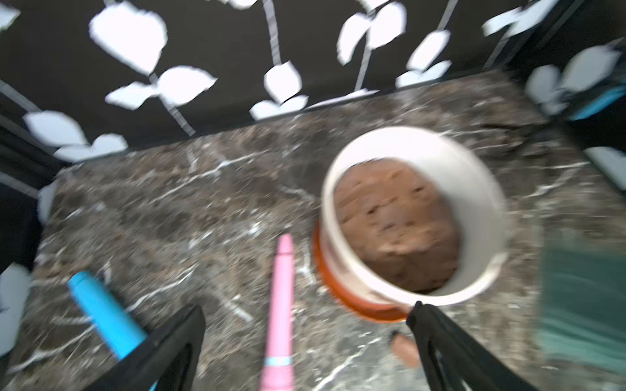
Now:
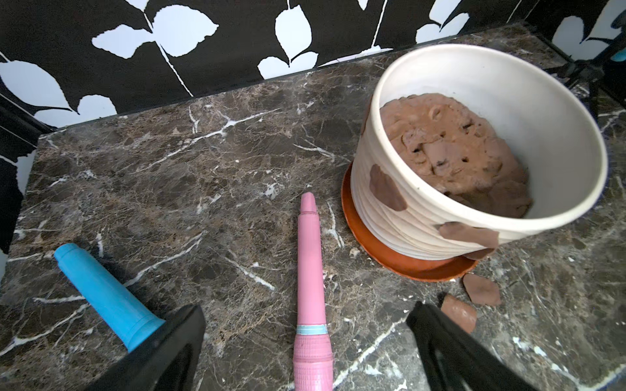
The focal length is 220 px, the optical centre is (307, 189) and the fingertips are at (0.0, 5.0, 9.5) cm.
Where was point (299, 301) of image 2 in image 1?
[268, 335]
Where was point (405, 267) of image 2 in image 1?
[362, 307]
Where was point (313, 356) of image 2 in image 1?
[275, 384]
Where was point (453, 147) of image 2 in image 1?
[401, 211]
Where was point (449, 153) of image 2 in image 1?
[396, 217]
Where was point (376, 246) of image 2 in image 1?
[339, 287]
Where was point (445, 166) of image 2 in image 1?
[392, 228]
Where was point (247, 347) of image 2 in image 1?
[224, 370]
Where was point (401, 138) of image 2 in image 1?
[358, 201]
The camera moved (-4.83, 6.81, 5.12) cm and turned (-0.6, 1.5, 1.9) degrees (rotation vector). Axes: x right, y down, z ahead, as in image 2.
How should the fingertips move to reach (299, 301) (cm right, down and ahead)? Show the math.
Same point in image 1: (268, 335)
Lens distortion: small, but non-square pixels can throw off triangulation
Estimated depth ≈ 26.8 cm
Right of the camera ≈ -1.0 cm
Down from the camera ≈ 12.8 cm
From the fingertips = (right, down, depth) - fingertips = (-1.0, 12.8, 26.8) - (0.0, 5.0, 9.5) = (-1.0, 7.8, 17.3) cm
If I closed now, would that point be between the fingertips? no
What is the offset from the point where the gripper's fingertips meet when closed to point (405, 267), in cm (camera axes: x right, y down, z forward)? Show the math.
Same point in image 1: (362, 307)
Lens distortion: small
Corrected for the turn = (362, 307) rotated by (0.6, -1.5, -1.9) degrees = (359, 302)
Parallax in x = 359 - 405 = -46 px
Pixels from centre = 359 - 307 = 52 px
Depth = (focal length * move right - pixels from centre * move ahead) / parallax = (220 * (-4.83) - 52 * 5.12) / (-46) = (-1062.6 - 266.24) / (-46) = -1328.84 / (-46) = 28.9 cm
Right of the camera ≈ 12.9 cm
Down from the camera ≈ 9.6 cm
From the fingertips = (right, down, depth) - fingertips = (12.9, 9.6, 28.9) - (0.0, 5.0, 9.5) = (12.9, 4.6, 19.4) cm
If I closed now, would that point be between the fingertips? no
